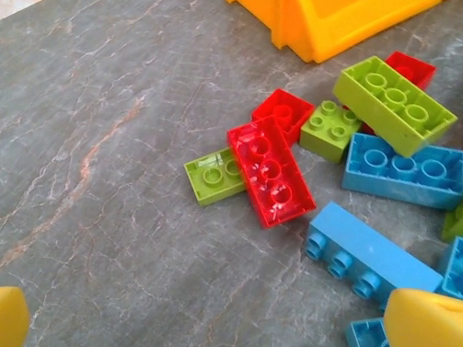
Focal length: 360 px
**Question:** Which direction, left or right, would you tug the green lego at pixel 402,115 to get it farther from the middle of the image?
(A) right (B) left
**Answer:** (A) right

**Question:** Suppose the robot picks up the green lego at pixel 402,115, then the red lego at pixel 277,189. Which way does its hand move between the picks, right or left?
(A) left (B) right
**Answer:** (A) left

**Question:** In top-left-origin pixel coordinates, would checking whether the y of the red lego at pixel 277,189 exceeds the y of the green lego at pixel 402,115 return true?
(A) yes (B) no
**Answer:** (A) yes

